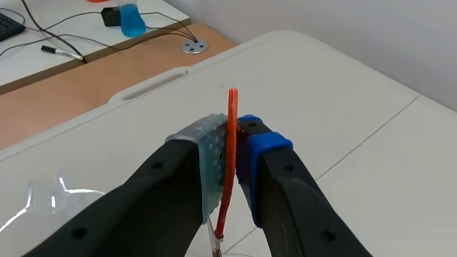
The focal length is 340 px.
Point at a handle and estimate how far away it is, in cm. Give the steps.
Position in the image: (171, 75)
Opposite edges: (109, 103), (187, 68)
Apparent size = √((187 − 109)² + (103 − 68)²) = 85 px
Real size ≈ 12.8 cm
Distance = focal length × real size / apparent size = 340 × 12.8 / 85 = 51.2 cm
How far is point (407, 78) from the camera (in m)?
0.636
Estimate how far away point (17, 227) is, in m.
0.328
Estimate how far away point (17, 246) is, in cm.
31.4
